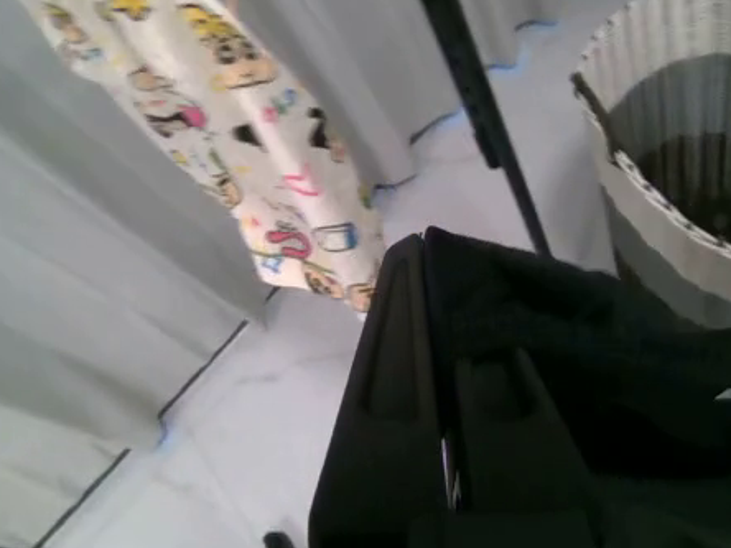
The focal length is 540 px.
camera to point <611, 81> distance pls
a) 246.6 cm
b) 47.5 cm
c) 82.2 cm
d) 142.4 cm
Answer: c)
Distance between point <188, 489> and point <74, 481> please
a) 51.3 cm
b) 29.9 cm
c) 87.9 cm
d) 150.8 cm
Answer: b)
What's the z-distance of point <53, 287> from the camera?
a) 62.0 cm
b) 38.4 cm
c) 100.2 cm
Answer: c)
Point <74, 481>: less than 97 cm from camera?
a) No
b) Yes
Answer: a)
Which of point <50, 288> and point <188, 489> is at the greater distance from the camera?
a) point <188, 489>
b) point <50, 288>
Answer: a)
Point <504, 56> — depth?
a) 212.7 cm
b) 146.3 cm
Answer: b)
